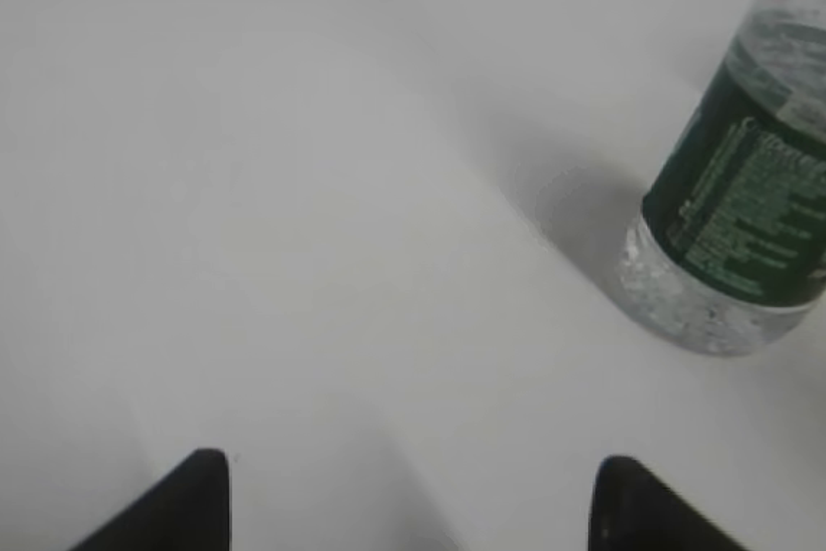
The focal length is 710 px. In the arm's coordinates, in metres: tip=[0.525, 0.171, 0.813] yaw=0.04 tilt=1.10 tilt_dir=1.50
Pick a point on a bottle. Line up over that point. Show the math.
Bottle: at (754, 199)
Where the gripper would land: (395, 544)
Gap right in the picture ~ 0.071 m
Gap up in the picture ~ 0.069 m
Picture right, in the arm's axes = (cos(yaw), sin(yaw)) = (cos(0.04), sin(0.04)) = (0.999, 0.040)
Picture up, in the arm's axes = (-sin(yaw), cos(yaw)) = (-0.040, 0.999)
Move = gap right * picture right + gap up * picture up = 0.071 * (0.999, 0.040) + 0.069 * (-0.040, 0.999) = (0.068, 0.072) m
Goal = tip + move = (0.525, 0.171) + (0.068, 0.072) = (0.593, 0.243) m
Length of the move = sqrt(0.068**2 + 0.072**2) = 0.099 m
Lined up already (within 0.02 m)? 0.099 >= 0.02, so no
